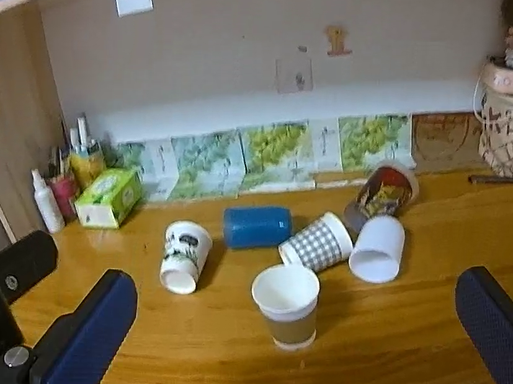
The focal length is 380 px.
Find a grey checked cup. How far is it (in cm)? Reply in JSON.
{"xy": [317, 242], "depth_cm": 49.7}
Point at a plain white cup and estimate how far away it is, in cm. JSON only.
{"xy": [377, 248], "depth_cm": 47.2}
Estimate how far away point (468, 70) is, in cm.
72.8
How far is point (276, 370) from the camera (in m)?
0.38
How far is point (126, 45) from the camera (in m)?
0.72
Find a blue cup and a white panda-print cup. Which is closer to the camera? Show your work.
Blue cup: at (258, 225), depth ≈ 55.9 cm
White panda-print cup: at (185, 256), depth ≈ 49.5 cm
Depths: 49.5 < 55.9
Closer: white panda-print cup
